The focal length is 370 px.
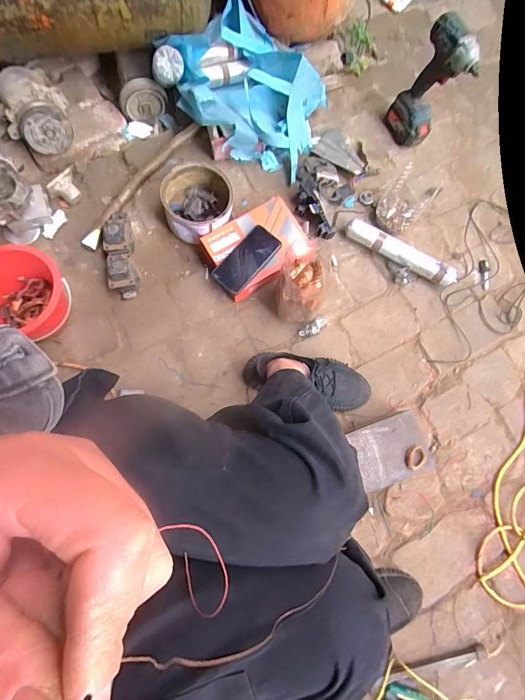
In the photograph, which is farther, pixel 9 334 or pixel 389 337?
pixel 389 337

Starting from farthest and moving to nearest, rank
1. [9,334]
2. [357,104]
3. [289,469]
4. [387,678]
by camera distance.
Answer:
[357,104], [387,678], [289,469], [9,334]

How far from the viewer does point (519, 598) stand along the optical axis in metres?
0.719

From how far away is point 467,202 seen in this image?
93.8cm

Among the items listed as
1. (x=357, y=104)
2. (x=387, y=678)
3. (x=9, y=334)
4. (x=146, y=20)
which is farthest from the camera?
(x=357, y=104)

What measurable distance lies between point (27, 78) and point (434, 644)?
138.3cm

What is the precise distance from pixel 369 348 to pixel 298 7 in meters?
0.867

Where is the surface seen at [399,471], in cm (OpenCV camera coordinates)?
(26.6, 23.7, 71.3)

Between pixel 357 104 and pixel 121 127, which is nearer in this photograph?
pixel 121 127

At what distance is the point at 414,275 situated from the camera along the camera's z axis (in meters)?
0.861

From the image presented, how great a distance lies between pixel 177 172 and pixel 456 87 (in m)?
0.839

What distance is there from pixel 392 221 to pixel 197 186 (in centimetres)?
46.9

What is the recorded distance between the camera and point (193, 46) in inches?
31.83

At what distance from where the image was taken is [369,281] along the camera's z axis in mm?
871

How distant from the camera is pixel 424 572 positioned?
725 millimetres

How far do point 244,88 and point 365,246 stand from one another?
0.479 m

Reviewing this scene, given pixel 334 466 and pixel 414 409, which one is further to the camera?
pixel 414 409

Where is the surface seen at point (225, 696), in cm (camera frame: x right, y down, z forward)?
(-3.0, 28.5, 30.3)

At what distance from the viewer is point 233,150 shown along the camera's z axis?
34.35 inches

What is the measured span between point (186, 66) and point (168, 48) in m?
0.069

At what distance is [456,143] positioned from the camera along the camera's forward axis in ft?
3.232

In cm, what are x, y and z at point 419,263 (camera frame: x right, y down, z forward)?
(36.2, -20.0, 83.9)

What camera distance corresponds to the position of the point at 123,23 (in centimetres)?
72.9
